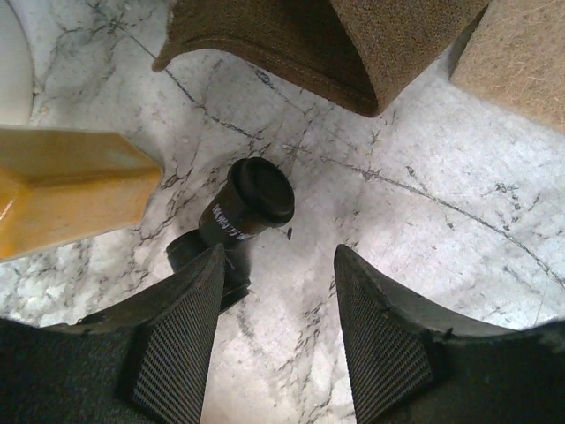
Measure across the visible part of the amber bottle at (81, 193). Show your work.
Real size ≈ 5.3 cm
Edge pixels: (81, 131), (81, 238)
Size in the image = 238 - 131 = 107 px
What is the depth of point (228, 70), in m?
0.174
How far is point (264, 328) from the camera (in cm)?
19.4
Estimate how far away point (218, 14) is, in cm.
14.9
